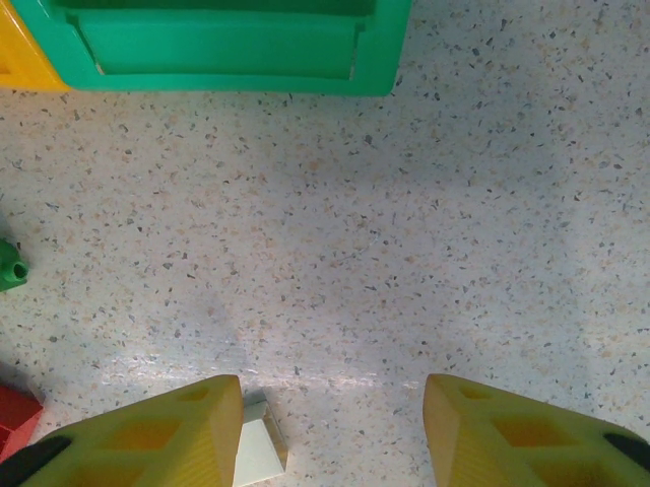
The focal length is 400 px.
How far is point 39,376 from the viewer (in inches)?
7.84

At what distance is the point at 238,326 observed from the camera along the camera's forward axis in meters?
0.193

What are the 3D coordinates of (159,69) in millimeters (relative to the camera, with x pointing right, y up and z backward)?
(-59, 63, -140)

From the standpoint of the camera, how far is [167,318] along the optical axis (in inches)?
7.60

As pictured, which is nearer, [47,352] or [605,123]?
[605,123]

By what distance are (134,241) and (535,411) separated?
17.6 centimetres

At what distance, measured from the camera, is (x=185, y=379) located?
0.651 ft

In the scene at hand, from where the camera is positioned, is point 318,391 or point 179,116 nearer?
point 179,116

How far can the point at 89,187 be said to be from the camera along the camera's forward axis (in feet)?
0.600

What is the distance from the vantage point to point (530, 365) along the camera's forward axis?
0.639 feet

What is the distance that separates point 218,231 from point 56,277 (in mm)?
83

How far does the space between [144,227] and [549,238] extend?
0.189 metres

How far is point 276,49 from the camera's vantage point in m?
0.134

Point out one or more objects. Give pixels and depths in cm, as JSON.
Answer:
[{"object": "small white brick", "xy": [260, 446], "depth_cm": 18.8}]

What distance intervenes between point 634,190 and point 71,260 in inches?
10.43

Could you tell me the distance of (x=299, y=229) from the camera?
0.185 m

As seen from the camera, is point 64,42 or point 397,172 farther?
point 397,172

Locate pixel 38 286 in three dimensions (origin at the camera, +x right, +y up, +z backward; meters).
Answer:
(-0.140, -0.019, -0.191)
